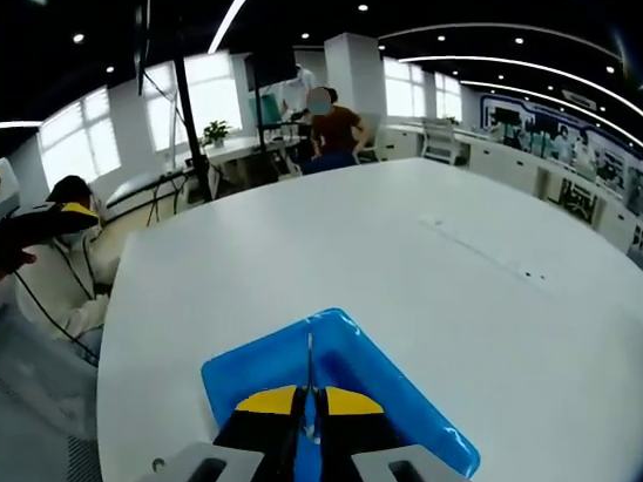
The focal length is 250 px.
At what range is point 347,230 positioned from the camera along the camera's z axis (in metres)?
0.429

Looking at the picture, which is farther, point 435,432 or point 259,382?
point 259,382

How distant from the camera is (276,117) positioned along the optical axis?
1.648 metres

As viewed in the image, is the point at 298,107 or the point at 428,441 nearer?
the point at 428,441

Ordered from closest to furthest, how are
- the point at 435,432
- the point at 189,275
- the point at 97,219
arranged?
the point at 435,432 → the point at 189,275 → the point at 97,219

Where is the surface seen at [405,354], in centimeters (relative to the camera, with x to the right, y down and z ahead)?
(8.1, 10.5, 20.6)

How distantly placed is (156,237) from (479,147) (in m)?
2.709

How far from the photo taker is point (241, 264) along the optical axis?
1.172 feet

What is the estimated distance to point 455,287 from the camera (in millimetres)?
282

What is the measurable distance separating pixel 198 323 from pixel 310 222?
28.0 centimetres

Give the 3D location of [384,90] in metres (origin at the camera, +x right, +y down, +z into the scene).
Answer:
(1.101, -2.624, 3.619)

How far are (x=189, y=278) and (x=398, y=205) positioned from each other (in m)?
0.432

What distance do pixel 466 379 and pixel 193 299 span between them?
0.333 metres

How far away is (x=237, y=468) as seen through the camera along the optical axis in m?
0.038

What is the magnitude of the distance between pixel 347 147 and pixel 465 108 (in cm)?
641.1

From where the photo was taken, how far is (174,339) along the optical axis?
0.755 feet

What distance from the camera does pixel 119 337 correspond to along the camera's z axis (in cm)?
22.6

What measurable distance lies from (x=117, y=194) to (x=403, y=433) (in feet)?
2.932

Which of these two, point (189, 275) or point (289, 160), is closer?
point (189, 275)

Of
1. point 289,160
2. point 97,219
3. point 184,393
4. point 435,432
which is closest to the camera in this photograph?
point 435,432

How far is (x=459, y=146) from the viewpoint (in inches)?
92.76

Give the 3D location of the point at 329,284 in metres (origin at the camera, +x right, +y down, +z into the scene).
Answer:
(0.010, 0.054, 0.306)

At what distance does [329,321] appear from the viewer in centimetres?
19.0
